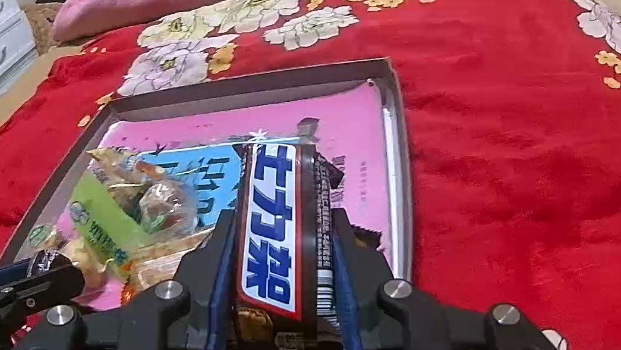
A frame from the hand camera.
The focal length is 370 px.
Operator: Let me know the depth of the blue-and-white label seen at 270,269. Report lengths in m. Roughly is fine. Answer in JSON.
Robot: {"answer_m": 0.09}
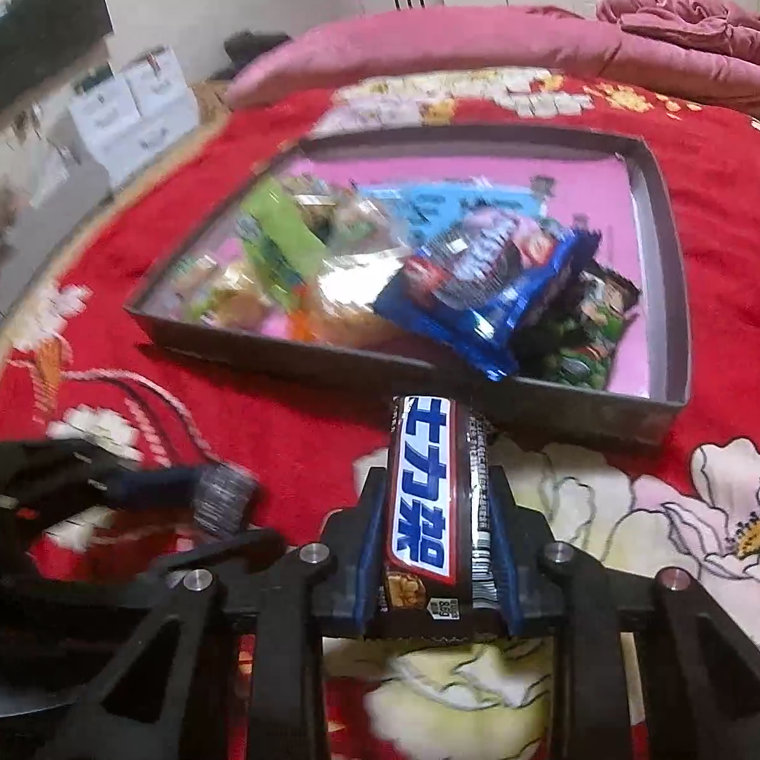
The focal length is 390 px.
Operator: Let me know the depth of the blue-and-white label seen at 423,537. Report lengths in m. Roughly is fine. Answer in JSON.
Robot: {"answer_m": 0.09}
